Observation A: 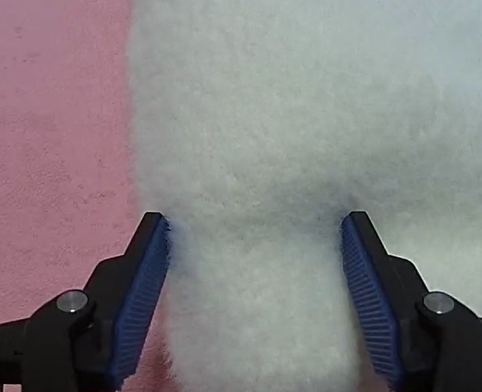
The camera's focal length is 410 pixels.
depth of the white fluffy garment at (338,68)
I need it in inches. Around 5 inches.
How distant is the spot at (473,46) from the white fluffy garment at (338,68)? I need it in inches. My estimate is 3 inches.
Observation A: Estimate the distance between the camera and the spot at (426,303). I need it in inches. Estimated at 3 inches.
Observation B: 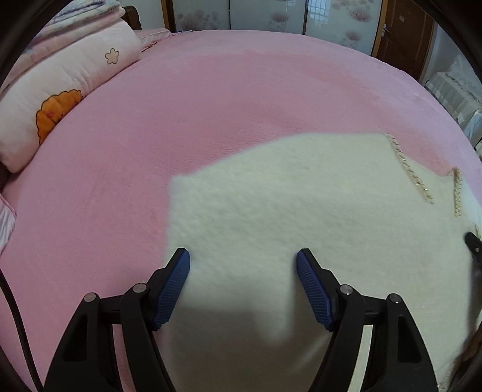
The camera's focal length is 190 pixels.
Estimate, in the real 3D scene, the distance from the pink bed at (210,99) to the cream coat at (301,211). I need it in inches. My estimate is 8 inches.
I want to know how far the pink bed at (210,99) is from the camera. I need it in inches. Estimated at 9 inches.
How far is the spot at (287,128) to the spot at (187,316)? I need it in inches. Around 7 inches, point to point.
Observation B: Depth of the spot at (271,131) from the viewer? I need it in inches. Around 7 inches.
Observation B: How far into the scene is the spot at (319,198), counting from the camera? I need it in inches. Its depth is about 5 inches.
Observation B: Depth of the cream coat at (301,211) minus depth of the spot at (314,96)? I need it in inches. Something like -4 inches.
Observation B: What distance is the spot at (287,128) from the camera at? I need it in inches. It's about 7 inches away.
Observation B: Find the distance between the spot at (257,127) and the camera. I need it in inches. The camera is 7 inches from the spot at (257,127).
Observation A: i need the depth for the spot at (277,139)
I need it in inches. Depth: 5 inches.
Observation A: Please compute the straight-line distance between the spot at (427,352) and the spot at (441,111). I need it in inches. Approximately 4 inches.
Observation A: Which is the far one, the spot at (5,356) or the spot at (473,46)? The spot at (473,46) is the farther one.
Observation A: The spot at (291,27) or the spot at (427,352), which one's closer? Looks like the spot at (427,352).
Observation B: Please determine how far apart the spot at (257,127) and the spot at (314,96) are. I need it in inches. Roughly 5 inches in a straight line.
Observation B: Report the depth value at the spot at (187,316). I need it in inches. Roughly 4 inches from the viewpoint.
